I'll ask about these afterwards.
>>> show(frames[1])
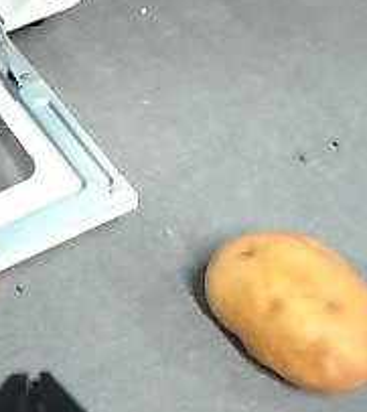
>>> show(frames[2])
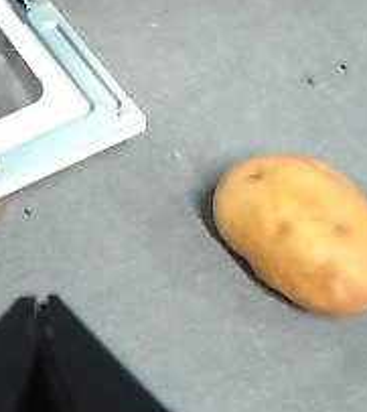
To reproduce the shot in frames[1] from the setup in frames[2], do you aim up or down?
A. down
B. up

B.

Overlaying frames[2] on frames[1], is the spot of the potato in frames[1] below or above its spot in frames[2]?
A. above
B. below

B.

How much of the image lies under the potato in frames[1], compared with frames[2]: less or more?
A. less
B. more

A.

